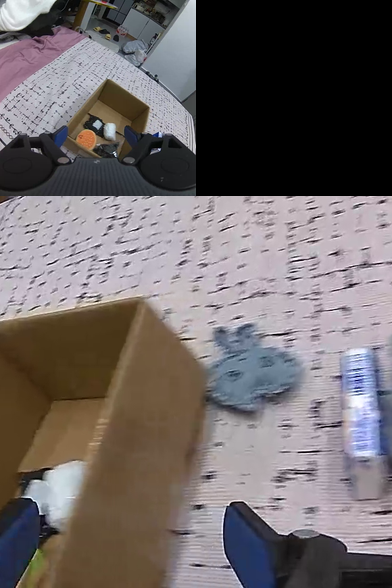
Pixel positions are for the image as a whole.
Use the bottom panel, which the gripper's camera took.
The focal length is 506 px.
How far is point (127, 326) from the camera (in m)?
0.307
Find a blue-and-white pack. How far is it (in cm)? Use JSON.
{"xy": [362, 410], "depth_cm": 23.9}
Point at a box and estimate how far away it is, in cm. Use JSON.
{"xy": [115, 417], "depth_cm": 24.7}
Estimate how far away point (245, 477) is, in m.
0.295
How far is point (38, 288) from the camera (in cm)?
55.6
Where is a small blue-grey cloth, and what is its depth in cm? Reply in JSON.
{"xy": [254, 366], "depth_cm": 32.6}
